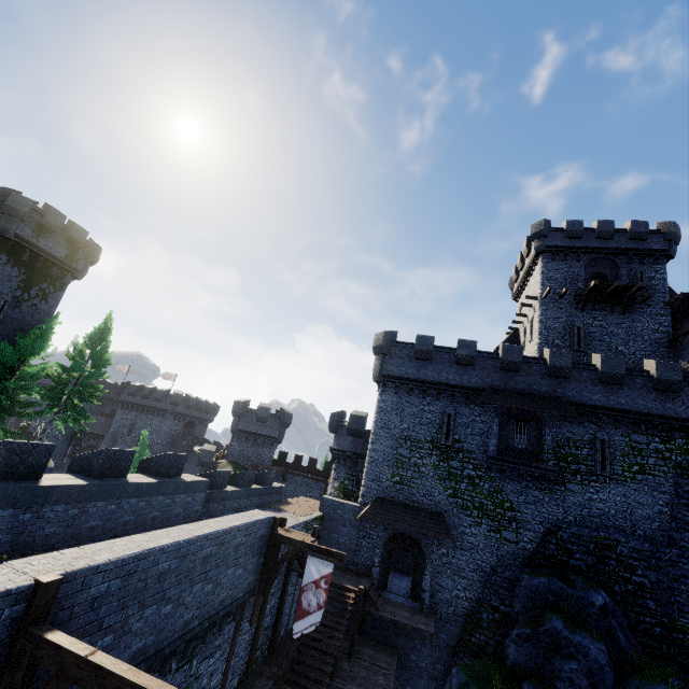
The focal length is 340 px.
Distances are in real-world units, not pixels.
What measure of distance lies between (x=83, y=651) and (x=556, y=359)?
2590cm

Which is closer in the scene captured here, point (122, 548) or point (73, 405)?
point (122, 548)

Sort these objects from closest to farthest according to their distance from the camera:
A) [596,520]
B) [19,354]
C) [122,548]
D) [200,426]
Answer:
[122,548] < [596,520] < [19,354] < [200,426]

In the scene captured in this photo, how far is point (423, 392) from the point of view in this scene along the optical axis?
82.9 ft

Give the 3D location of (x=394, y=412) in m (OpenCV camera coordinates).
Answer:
(3.69, 5.03, 25.36)

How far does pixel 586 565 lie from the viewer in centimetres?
1950

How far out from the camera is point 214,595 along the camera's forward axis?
36.7ft

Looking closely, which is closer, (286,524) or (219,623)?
(219,623)

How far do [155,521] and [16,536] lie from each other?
16.3 ft

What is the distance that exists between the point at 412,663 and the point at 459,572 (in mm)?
5646

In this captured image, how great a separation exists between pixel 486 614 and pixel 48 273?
4224cm

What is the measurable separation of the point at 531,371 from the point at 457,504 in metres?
10.3

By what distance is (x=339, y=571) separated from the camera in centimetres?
2181

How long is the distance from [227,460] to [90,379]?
16.2 metres

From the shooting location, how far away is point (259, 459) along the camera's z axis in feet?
130

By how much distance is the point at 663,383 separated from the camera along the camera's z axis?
21453 mm

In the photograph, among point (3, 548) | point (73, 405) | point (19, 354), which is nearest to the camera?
point (3, 548)

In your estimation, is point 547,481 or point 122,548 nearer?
point 122,548

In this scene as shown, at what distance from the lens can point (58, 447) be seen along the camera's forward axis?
180 ft

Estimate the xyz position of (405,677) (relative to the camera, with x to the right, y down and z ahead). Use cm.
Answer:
(352, 1930, 1995)

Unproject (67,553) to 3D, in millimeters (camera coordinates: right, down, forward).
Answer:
(-5689, 4297, 7070)

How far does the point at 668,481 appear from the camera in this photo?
66.9 ft

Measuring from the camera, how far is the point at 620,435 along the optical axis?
21.7 m
